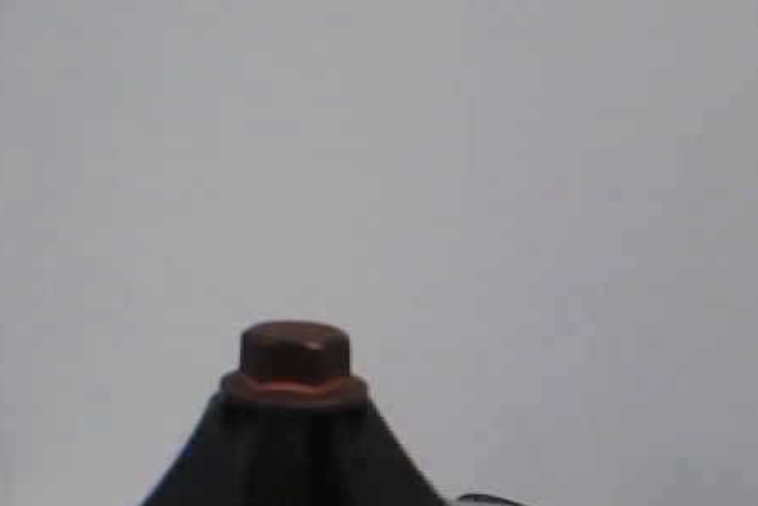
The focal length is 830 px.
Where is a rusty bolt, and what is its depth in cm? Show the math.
Pixel: (284, 352)
Edge pixels: (241, 354), (350, 354)
Apparent size = 350 - 241 = 109 px
Actual size ≈ 1.5 cm
Depth = focal length × actual size / apparent size = 830 × 1.5 / 109 = 11.4 cm
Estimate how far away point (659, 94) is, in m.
0.62
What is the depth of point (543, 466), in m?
0.68
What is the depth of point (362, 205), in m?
0.69
